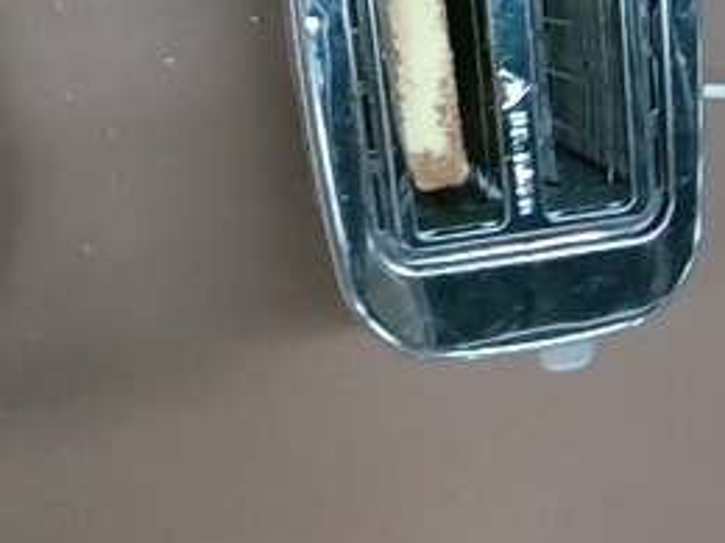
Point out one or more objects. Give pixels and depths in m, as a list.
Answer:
- toaster (486,285): 0.423 m
- bread (428,34): 0.405 m

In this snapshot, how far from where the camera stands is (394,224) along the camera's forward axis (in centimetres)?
41.3

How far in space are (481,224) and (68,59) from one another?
0.826 feet

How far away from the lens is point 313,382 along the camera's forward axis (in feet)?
2.03

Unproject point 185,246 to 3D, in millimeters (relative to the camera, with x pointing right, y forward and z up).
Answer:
(-94, 589, 14)

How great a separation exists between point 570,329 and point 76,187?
0.28m

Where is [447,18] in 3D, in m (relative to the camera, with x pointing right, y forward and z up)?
(0.034, 0.425, 0.101)

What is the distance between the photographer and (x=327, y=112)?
15.79 inches

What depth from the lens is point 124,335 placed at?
1.964ft

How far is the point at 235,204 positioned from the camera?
585 mm

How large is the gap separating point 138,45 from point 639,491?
1.295 ft

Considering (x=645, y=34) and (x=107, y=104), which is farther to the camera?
(x=107, y=104)

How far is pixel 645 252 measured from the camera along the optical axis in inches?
16.86

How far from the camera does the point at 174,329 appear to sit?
1.971 ft

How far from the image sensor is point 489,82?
0.41 m

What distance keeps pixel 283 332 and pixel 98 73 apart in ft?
0.56

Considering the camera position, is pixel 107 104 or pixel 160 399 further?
pixel 160 399

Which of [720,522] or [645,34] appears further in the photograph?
[720,522]
